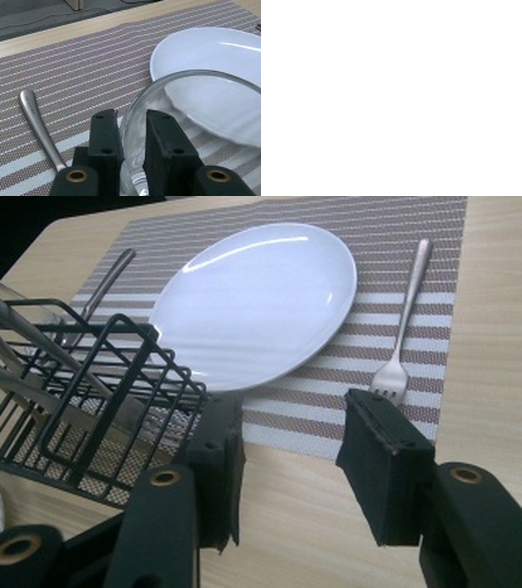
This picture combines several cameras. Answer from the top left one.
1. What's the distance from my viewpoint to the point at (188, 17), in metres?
It's 0.444 metres away.
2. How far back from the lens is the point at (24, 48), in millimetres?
Around 346 millimetres.
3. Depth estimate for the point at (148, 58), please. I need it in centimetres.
It's 35.6 centimetres away.
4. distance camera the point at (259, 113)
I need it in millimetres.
I'd say 160 millimetres.
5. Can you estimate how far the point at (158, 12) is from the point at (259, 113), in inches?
My estimate is 12.7 inches.
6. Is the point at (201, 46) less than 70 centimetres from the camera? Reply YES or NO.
YES.
